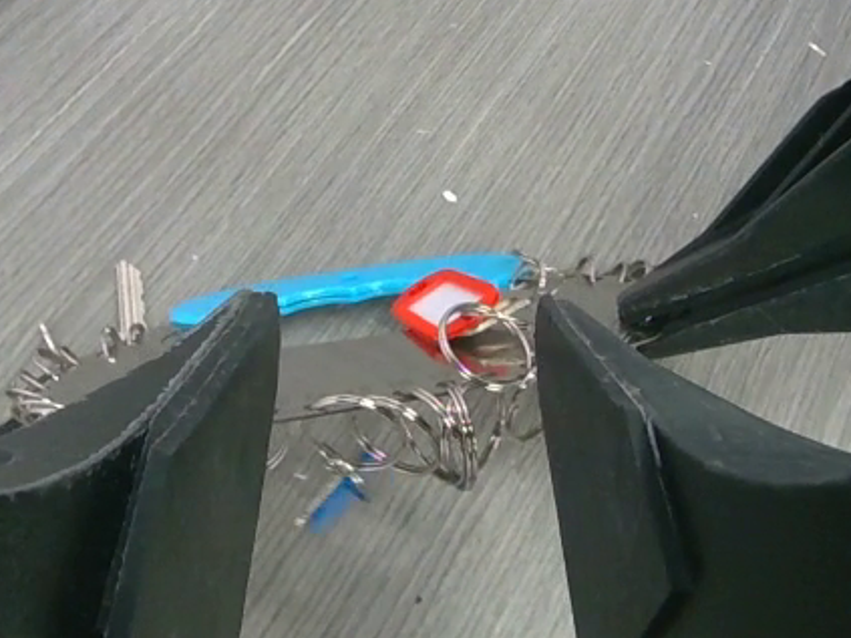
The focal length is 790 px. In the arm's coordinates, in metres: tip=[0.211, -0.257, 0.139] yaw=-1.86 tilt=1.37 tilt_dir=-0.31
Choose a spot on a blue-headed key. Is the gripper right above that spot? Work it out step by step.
Blue-headed key: at (330, 502)
Spot straight below the gripper: (387, 422)
Offset right in the picture ≈ -0.016 m
Offset up in the picture ≈ -0.016 m
Picture right, in the arm's axes = (cos(yaw), sin(yaw)) = (cos(-1.86), sin(-1.86)) = (-0.285, -0.958)
Picture up, in the arm's axes = (-sin(yaw), cos(yaw)) = (0.958, -0.285)
Move = offset right × picture right + offset up × picture up = -0.016 × (-0.285, -0.958) + (-0.016) × (0.958, -0.285) = (-0.011, 0.020) m
Goal = tip + move = (0.211, -0.257) + (-0.011, 0.020) = (0.200, -0.237) m
Length of the move = √((-0.011)² + 0.020²) = 0.023 m
Lined up (within 0.02 m)? 0.023 ≥ 0.02, so no
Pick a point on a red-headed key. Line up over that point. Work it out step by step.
Red-headed key: at (443, 308)
Spot straight below the gripper: (387, 422)
Offset right in the picture ≈ 0.015 m
Offset up in the picture ≈ 0.027 m
Picture right, in the arm's axes = (cos(yaw), sin(yaw)) = (cos(-1.86), sin(-1.86)) = (-0.285, -0.958)
Picture up, in the arm's axes = (-sin(yaw), cos(yaw)) = (0.958, -0.285)
Move = offset right × picture right + offset up × picture up = 0.015 × (-0.285, -0.958) + 0.027 × (0.958, -0.285) = (0.022, -0.022) m
Goal = tip + move = (0.211, -0.257) + (0.022, -0.022) = (0.233, -0.279) m
Length of the move = √(0.022² + (-0.022)²) = 0.031 m
Lined up before the move (within 0.02 m)? 0.031 ≥ 0.02, so no
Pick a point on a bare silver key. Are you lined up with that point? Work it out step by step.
Bare silver key: at (125, 302)
Spot straight below the gripper: (387, 422)
Offset right in the picture ≈ -0.088 m
Offset up in the picture ≈ 0.048 m
Picture right, in the arm's axes = (cos(yaw), sin(yaw)) = (cos(-1.86), sin(-1.86)) = (-0.285, -0.958)
Picture up, in the arm's axes = (-sin(yaw), cos(yaw)) = (0.958, -0.285)
Move = offset right × picture right + offset up × picture up = -0.088 × (-0.285, -0.958) + 0.048 × (0.958, -0.285) = (0.071, 0.071) m
Goal = tip + move = (0.211, -0.257) + (0.071, 0.071) = (0.282, -0.186) m
Length of the move = √(0.071² + 0.071²) = 0.100 m
Lined up (within 0.02 m)? 0.100 ≥ 0.02, so no
